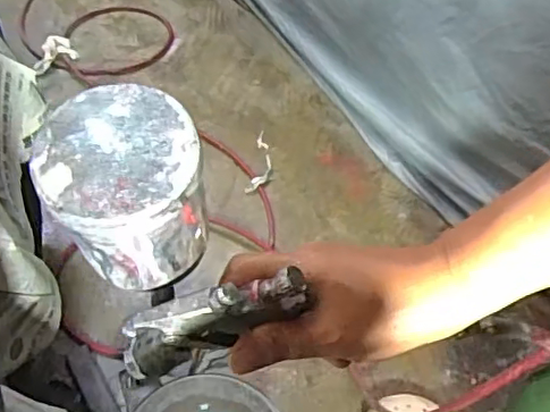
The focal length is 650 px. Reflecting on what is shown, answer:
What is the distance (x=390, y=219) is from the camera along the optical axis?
145.5 centimetres

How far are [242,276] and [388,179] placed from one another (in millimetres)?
1188

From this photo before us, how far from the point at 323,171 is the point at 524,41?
1.897 feet

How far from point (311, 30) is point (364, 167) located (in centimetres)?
41.0

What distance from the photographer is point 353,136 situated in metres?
1.610

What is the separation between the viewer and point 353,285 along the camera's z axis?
0.352 meters

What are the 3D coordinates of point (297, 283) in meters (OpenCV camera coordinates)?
(0.012, 0.040, 0.337)

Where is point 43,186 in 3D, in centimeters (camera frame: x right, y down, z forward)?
(-10.6, -0.9, 29.4)

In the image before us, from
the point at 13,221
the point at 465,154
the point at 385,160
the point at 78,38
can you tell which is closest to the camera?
the point at 13,221

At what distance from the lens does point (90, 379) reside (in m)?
1.157

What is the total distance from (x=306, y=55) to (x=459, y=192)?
0.623 meters

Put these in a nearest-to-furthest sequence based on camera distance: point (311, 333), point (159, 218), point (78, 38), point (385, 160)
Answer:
point (159, 218)
point (311, 333)
point (385, 160)
point (78, 38)

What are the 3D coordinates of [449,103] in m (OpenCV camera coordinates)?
(0.351, -0.205, 1.304)

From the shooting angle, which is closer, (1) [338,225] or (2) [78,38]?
(1) [338,225]

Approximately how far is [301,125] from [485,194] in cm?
55.0

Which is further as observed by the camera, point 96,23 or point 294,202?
point 96,23

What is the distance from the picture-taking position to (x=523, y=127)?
3.727 ft

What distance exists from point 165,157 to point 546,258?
0.206 metres

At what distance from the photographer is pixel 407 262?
360 mm

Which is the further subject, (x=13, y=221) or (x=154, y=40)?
(x=154, y=40)

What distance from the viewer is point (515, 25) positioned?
3.465 feet

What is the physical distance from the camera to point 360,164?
60.93 inches

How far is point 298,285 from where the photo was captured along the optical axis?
33.7 centimetres
